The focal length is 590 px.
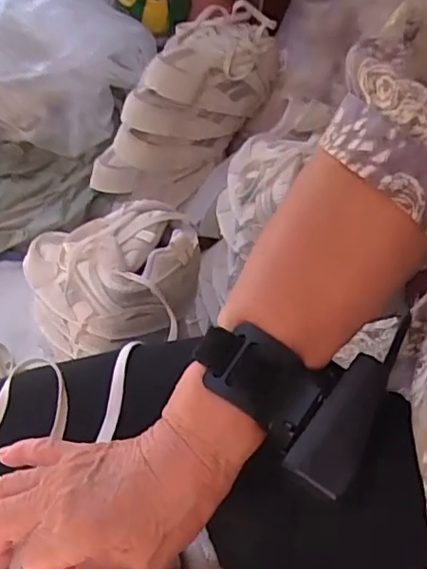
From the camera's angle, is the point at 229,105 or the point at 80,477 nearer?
the point at 80,477

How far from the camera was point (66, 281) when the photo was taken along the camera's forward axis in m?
0.600

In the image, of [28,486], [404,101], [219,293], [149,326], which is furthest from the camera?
[219,293]

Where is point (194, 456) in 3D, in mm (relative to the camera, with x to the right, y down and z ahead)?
(-9, 81, 270)

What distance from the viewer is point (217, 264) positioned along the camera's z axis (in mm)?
820

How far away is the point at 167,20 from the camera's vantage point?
121.2 centimetres

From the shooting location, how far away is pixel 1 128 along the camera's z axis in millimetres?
1028

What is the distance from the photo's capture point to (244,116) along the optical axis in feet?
2.973

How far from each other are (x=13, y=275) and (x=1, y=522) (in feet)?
2.354

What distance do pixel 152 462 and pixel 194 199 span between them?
0.676 meters

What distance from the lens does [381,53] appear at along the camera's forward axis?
280 millimetres

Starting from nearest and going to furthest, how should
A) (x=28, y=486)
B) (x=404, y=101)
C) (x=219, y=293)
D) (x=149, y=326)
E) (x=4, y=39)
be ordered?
(x=404, y=101) < (x=28, y=486) < (x=149, y=326) < (x=219, y=293) < (x=4, y=39)

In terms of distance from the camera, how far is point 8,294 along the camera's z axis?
37.22 inches

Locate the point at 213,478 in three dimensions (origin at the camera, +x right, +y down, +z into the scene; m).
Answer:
(0.000, 0.092, 0.270)

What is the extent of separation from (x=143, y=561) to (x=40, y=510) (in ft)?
0.183

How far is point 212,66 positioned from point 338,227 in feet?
2.035

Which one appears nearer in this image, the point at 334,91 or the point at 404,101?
the point at 404,101

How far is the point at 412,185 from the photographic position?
26.6cm

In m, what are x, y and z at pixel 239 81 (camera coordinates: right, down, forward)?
(0.033, -0.272, 0.864)

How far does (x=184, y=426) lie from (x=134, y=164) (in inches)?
24.17

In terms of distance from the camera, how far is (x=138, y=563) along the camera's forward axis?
0.262 meters

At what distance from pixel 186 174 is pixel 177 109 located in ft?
0.326

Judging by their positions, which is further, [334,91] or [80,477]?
[334,91]
